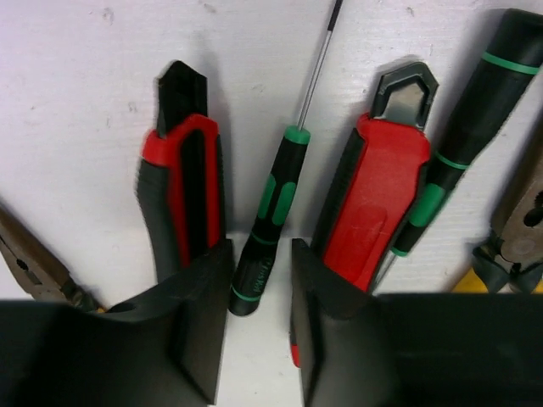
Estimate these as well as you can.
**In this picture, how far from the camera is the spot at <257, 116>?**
123 millimeters.

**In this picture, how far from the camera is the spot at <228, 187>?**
142 millimeters.

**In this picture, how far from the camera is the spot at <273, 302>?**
182 millimeters.

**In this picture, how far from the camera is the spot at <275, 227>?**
137 millimeters.

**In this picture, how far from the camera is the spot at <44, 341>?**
34 millimeters.

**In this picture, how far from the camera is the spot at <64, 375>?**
37 millimeters.

